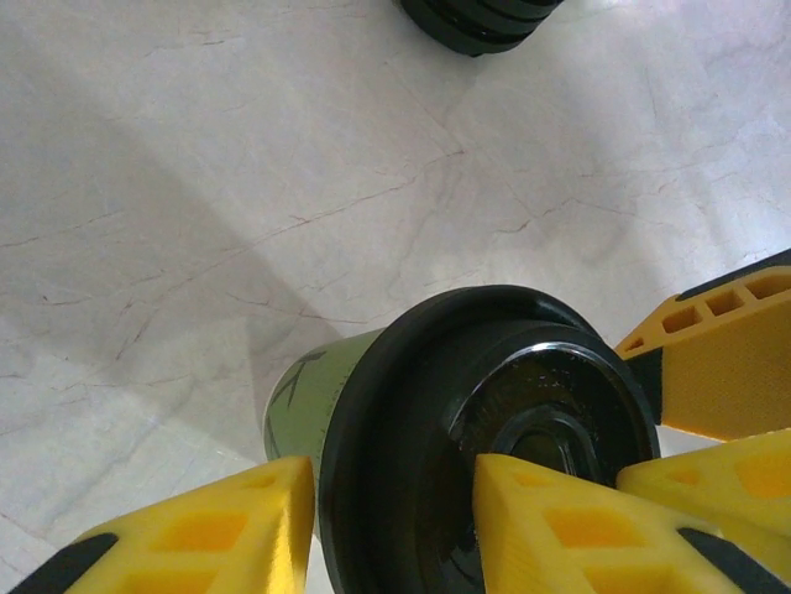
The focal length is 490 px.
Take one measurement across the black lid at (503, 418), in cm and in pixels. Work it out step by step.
Real span ~ 7.3 cm
Endpoints: (317, 513), (619, 360)
Span in the image = sqrt((619 - 317)**2 + (513 - 360)**2) = 339 px
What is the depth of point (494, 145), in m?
0.264
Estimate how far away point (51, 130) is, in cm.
16.5
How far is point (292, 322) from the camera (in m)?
0.200
